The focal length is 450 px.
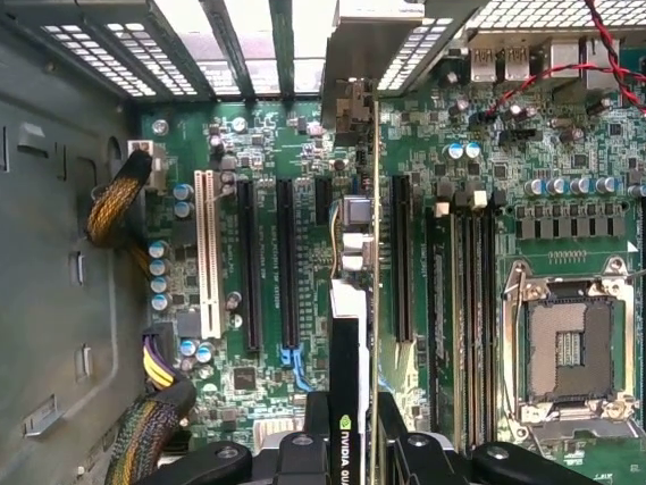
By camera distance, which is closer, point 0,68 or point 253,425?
point 0,68

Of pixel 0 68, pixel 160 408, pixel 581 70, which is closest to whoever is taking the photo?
pixel 0 68

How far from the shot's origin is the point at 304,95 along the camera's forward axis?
23.4 cm

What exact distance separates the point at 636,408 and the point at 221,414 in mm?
235

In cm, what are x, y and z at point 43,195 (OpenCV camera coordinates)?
(-9.9, -1.7, 15.6)

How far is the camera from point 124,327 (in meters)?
0.219

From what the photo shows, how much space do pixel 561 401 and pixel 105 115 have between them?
0.934 ft

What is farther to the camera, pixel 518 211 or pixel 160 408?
pixel 518 211

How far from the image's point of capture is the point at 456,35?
162 mm

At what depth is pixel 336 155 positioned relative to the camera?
0.241 metres

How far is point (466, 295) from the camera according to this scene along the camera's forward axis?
0.806ft

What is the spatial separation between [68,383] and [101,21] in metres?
0.130

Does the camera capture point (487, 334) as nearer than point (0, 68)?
No

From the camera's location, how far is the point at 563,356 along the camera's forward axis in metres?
0.253

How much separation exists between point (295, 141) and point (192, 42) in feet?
0.287

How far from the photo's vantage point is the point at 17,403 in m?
0.138

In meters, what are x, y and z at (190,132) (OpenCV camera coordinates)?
(-0.071, -0.059, 0.235)

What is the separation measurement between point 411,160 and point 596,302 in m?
0.132

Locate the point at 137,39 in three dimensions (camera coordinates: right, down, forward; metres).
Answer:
(-0.064, -0.070, 0.152)

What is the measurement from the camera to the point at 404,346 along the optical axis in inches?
9.71

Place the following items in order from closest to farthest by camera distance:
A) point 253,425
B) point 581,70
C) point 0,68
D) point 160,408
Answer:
point 0,68, point 160,408, point 581,70, point 253,425

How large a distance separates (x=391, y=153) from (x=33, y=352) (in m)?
0.185

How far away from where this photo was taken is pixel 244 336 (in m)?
0.241
